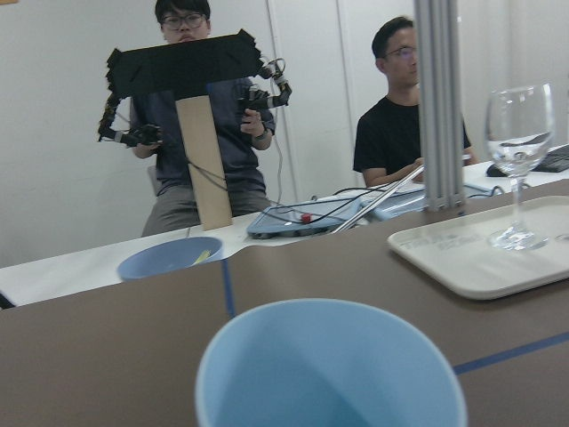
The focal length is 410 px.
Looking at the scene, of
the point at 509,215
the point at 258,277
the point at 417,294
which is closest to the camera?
the point at 417,294

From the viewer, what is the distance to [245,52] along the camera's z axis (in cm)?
119.3

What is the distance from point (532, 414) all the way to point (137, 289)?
20.42 inches

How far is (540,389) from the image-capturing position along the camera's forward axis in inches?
11.85

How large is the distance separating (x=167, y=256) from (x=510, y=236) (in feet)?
2.028

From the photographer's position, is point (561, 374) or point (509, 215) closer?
point (561, 374)

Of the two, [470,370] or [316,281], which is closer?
[470,370]

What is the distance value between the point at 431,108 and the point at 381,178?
3.150 feet

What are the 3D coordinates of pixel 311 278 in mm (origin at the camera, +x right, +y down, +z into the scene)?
(36, 84, 553)

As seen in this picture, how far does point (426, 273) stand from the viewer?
51.0cm

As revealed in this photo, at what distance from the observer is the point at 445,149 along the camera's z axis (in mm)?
703

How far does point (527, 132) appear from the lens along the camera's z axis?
1.610 ft

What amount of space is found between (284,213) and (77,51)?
177.7 cm

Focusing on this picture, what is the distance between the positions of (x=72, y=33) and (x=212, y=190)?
1.603m

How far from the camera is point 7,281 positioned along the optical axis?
1.119m

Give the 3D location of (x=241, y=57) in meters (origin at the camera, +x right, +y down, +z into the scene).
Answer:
(-0.126, -0.457, 1.193)

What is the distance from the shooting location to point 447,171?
0.712 metres

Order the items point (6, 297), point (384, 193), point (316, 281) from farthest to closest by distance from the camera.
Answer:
point (384, 193), point (6, 297), point (316, 281)

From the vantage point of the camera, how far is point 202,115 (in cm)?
120.7

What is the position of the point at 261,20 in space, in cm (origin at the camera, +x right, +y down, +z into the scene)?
(-13.5, -114.3, 241.2)

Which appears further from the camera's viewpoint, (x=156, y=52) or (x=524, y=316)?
(x=156, y=52)

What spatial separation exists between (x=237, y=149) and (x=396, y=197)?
70.5 cm

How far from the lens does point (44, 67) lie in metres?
2.207
